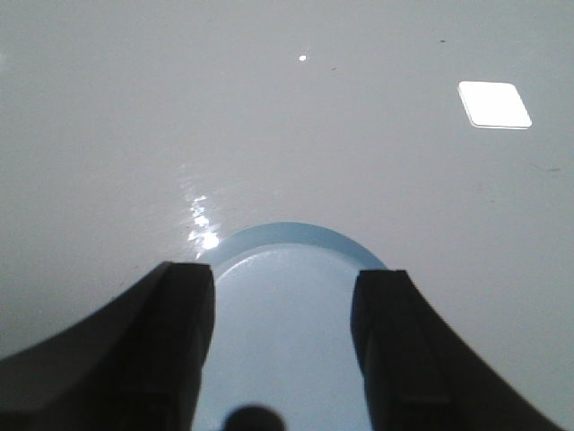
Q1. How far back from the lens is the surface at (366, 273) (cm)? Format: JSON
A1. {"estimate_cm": 11.3}

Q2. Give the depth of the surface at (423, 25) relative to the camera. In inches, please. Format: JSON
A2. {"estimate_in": 22.8}

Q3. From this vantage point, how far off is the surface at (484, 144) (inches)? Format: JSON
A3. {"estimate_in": 18.2}

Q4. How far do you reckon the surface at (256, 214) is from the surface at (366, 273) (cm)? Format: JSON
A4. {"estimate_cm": 27.8}

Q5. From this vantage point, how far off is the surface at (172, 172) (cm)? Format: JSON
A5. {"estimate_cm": 40.5}

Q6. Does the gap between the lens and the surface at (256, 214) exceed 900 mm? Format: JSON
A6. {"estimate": false}

